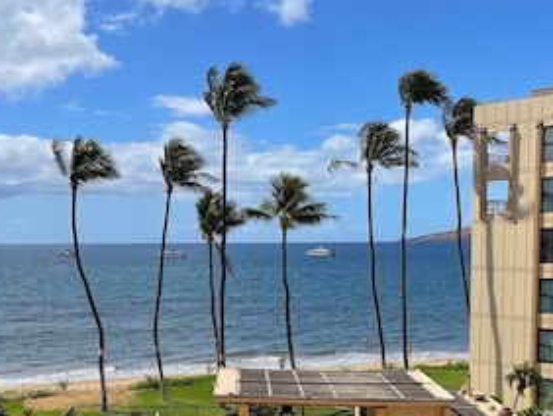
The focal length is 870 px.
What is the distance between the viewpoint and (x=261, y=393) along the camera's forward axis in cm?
2654

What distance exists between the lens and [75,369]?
6516 centimetres

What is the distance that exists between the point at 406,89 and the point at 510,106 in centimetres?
987

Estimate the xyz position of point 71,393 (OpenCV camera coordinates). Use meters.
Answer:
(-11.87, 10.73, 48.95)

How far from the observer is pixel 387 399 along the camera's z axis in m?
26.2

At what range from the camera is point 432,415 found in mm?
26576

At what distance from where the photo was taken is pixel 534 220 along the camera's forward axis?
36.1 meters

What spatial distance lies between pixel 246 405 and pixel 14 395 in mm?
26023

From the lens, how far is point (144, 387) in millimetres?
48570

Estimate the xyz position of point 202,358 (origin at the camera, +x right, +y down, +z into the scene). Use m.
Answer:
(-6.26, 12.80, 73.57)

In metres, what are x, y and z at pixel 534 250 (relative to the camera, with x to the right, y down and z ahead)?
(10.02, 1.77, 35.96)

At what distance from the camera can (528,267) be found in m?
36.1

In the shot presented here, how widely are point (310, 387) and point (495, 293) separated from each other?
42.7 feet

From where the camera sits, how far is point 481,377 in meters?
38.3

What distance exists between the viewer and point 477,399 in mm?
31205

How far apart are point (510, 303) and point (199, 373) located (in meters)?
28.7

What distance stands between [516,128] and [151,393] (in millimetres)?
22360
